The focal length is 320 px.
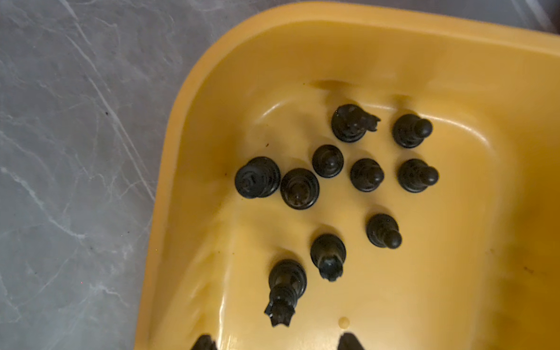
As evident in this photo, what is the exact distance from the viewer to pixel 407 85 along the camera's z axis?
0.466 ft

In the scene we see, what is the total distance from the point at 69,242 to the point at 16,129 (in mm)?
69

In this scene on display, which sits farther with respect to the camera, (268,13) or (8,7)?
(8,7)

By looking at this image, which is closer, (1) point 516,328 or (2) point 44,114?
(1) point 516,328

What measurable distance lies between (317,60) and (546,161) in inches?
4.17

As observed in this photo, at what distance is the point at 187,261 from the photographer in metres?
0.133

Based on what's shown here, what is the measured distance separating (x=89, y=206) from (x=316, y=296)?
13.5cm

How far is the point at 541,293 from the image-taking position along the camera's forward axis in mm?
135

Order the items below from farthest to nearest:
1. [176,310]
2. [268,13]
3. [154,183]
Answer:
[154,183], [176,310], [268,13]

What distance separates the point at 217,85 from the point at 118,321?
146mm

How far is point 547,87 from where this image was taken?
11.0 cm

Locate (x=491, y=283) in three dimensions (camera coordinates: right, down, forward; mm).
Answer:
(103, 49, 157)

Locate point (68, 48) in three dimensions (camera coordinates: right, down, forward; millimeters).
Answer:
(-119, -67, 178)

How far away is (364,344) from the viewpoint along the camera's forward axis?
0.548 feet

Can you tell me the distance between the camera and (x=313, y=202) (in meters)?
0.160

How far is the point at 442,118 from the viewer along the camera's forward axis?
15.7 cm

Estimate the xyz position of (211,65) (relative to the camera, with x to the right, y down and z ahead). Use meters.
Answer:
(-0.023, -0.034, 0.104)

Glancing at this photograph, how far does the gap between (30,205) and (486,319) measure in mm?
253

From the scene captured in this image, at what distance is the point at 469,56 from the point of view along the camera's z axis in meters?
0.107

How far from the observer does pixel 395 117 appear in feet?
0.524

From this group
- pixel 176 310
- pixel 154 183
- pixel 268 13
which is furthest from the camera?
pixel 154 183

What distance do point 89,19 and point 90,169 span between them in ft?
0.257

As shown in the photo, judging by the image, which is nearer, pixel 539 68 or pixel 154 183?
pixel 539 68
